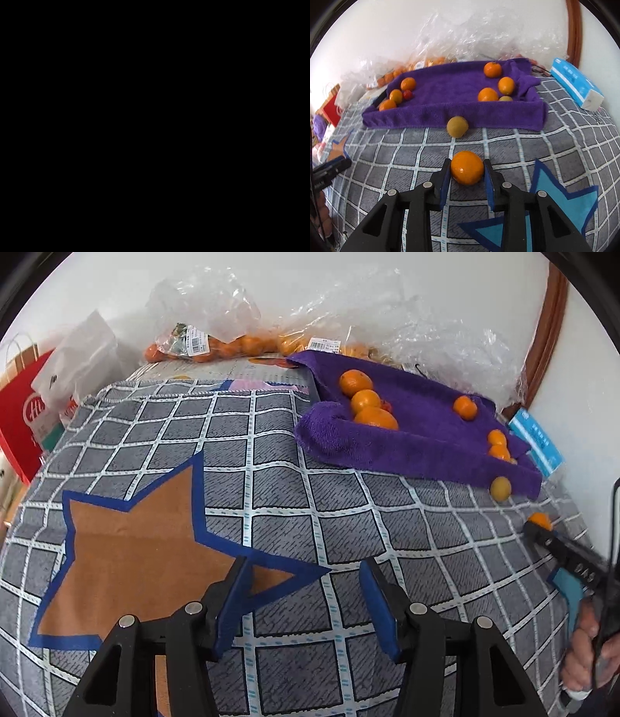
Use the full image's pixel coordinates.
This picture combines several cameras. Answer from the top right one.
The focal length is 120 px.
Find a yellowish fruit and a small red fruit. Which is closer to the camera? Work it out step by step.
Yellowish fruit: at (457, 127), depth ~ 14.8 cm
Small red fruit: at (407, 94), depth ~ 23.0 cm
Depths: 14.8 < 23.0
Closer to the camera: yellowish fruit
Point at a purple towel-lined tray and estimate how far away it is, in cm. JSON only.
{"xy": [445, 114], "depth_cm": 15.8}
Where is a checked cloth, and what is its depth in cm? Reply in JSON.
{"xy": [407, 164], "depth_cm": 13.5}
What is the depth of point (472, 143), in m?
0.150
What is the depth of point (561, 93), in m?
0.191
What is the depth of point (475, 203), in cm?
9.9
